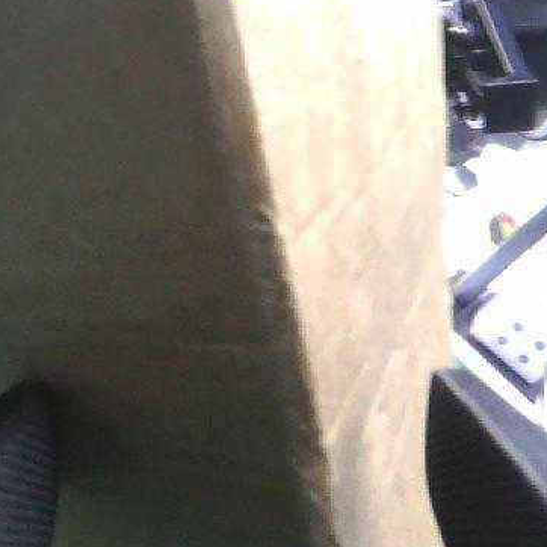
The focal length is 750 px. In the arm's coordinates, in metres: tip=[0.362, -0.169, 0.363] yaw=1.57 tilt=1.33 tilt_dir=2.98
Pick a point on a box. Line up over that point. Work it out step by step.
Box: at (130, 182)
Where the gripper would land: (241, 429)
Offset right in the picture ≈ -0.037 m
Offset up in the picture ≈ 0.004 m
Picture right, in the arm's axes = (cos(yaw), sin(yaw)) = (cos(1.57), sin(1.57)) = (0.001, 1.000)
Picture up, in the arm's axes = (-sin(yaw), cos(yaw)) = (-1.000, 0.001)
Move = offset right × picture right + offset up × picture up = -0.037 × (0.001, 1.000) + 0.004 × (-1.000, 0.001) = (-0.004, -0.037) m
Goal = tip + move = (0.362, -0.169) + (-0.004, -0.037) = (0.358, -0.206) m
Length of the move = √((-0.004)² + (-0.037)²) = 0.037 m
Lined up before moving (within 0.02 m)? 0.037 ≥ 0.02, so no
